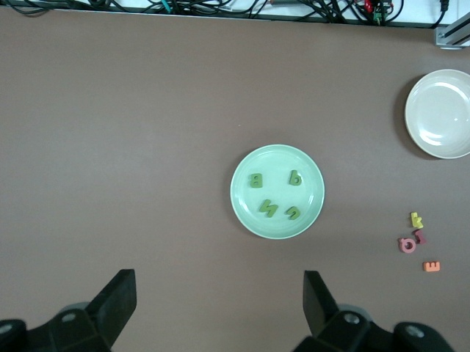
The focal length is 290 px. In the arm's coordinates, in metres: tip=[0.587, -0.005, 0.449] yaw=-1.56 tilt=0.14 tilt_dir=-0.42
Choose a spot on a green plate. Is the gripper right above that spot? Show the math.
Green plate: pixel (246, 213)
Spot straight below the gripper: (220, 216)
Offset right in the picture ≈ 0.055 m
Offset up in the picture ≈ 0.007 m
Picture right, in the arm's axes = (cos(yaw), sin(yaw)) = (cos(-1.56), sin(-1.56)) = (0.011, -1.000)
Picture up, in the arm's axes = (-sin(yaw), cos(yaw)) = (1.000, 0.011)
Move = offset right * picture right + offset up * picture up = 0.055 * (0.011, -1.000) + 0.007 * (1.000, 0.011) = (0.008, -0.055) m
Goal = tip + move = (0.587, -0.005) + (0.008, -0.055) = (0.595, -0.060) m
Distance to move = sqrt(0.008^2 + (-0.055)^2) = 0.056 m
Lined up (within 0.02 m)? 0.056 >= 0.02, so no
